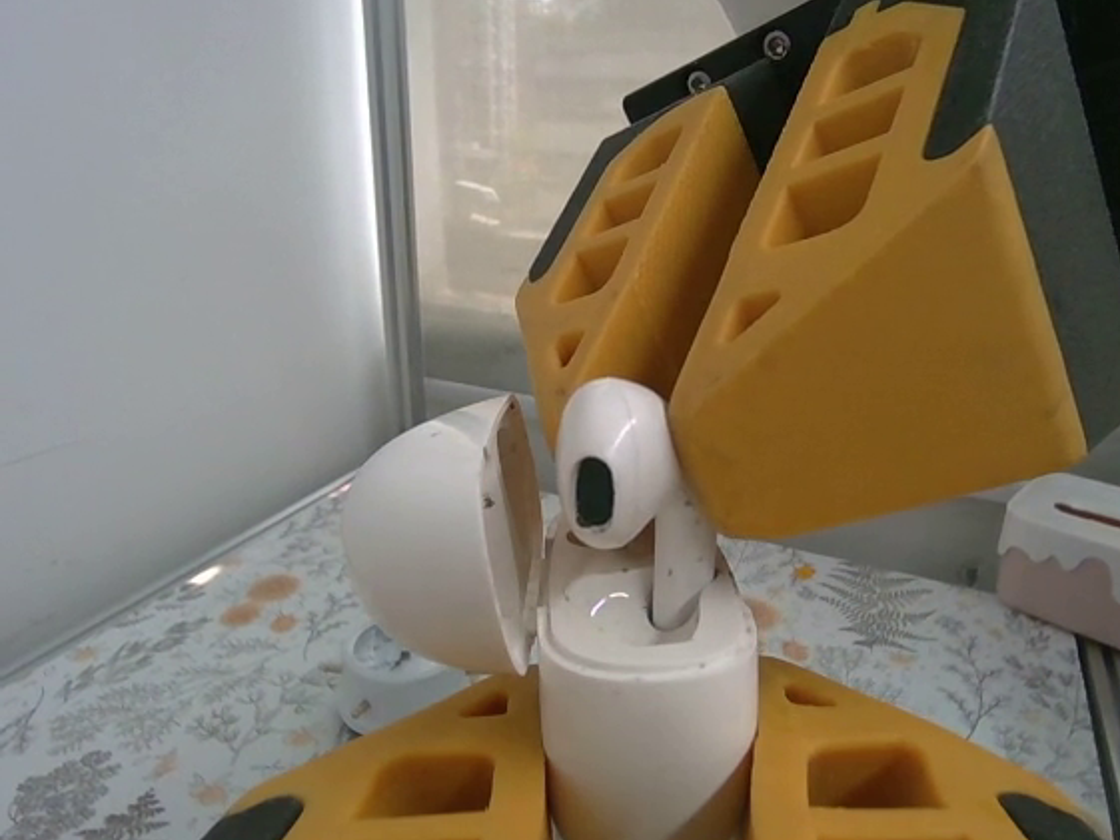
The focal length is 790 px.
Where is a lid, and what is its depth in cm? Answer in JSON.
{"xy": [442, 515], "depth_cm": 6.7}
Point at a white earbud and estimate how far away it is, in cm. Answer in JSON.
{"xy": [619, 463], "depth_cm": 6.9}
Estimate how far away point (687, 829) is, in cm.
6.6
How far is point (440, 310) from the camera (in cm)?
95.3
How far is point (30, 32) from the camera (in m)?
0.54
